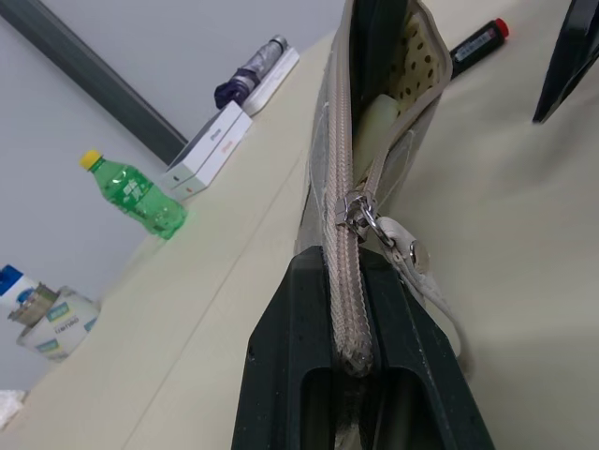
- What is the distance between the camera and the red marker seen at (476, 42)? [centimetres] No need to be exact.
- About 26 cm.
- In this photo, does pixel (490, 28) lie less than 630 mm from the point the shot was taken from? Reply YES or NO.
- YES
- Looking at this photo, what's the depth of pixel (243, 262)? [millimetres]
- 317 mm or so.
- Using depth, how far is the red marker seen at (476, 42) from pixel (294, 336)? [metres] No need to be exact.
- Just about 0.28 m.
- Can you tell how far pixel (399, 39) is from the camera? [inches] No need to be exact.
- About 5 in.
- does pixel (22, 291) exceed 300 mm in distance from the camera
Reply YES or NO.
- YES
